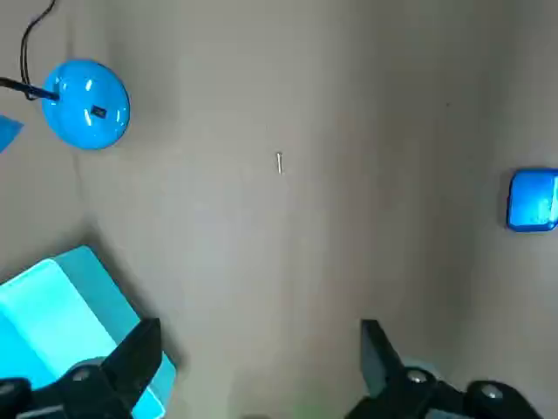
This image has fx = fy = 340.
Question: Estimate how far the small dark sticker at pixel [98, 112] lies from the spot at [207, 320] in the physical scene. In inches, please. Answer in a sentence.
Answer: The straight-line distance between the spot at [207, 320] and the small dark sticker at pixel [98, 112] is 16.1 inches.

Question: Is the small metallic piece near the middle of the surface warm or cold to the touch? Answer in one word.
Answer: Unknown

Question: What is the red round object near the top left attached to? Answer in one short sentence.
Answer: The round object is blue, not red, and a dark cable or rod meets it.

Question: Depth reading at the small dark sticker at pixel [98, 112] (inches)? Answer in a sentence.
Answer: From the viewpoint of this photo, the small dark sticker at pixel [98, 112] is 21.2 inches away.

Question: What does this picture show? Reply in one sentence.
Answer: A top-down view of a plain greyish surface with several blue objects and a tiny metallic piece on it, with black gripper parts along the bottom edge.

